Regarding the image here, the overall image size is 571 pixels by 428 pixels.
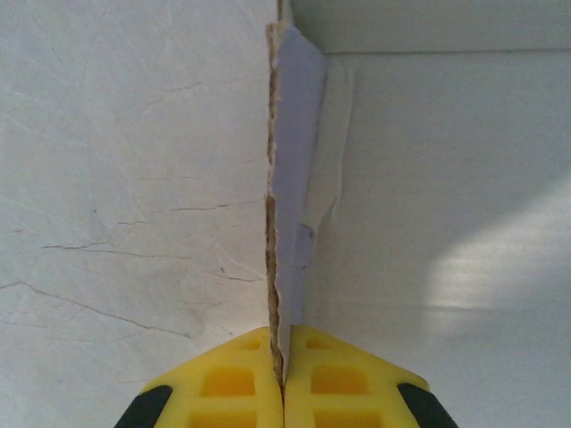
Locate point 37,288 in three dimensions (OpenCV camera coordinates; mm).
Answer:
(-80, 24, 114)

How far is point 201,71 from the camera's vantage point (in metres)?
0.096

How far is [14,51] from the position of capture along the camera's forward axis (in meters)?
0.099

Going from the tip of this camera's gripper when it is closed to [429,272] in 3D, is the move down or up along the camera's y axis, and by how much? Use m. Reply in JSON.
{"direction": "up", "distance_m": 0.019}

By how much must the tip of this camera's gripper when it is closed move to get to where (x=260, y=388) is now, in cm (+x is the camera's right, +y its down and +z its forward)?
(-0.4, -0.4, -3.0)

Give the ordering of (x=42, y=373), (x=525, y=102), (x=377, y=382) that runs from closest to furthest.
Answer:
1. (x=377, y=382)
2. (x=525, y=102)
3. (x=42, y=373)

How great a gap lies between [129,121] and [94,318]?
0.214 feet

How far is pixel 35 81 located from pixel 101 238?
4.9 cm

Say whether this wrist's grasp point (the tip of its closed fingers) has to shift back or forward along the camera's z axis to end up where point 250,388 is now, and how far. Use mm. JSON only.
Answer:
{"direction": "back", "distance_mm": 22}

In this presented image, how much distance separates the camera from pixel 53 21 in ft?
0.316

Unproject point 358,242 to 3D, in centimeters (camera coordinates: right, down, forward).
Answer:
(2.2, 0.8, 10.1)

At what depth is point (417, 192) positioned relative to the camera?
0.097 meters

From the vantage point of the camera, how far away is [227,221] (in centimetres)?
10.4

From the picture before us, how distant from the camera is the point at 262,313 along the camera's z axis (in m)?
0.109

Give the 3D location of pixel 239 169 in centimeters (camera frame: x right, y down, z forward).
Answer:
(-1.2, -1.3, 10.0)

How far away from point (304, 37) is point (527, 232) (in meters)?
0.081

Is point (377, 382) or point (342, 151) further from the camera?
point (342, 151)

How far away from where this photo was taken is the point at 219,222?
4.09 inches

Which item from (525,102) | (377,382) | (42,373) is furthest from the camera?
(42,373)

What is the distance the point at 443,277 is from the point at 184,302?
0.259ft

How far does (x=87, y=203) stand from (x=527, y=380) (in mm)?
144

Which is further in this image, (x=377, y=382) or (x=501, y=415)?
(x=501, y=415)

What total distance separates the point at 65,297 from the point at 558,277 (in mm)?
150

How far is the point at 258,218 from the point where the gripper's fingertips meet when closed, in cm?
3.6

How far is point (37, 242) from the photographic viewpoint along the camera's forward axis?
0.363ft

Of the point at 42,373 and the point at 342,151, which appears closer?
the point at 342,151

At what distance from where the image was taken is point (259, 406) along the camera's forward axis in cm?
5.7
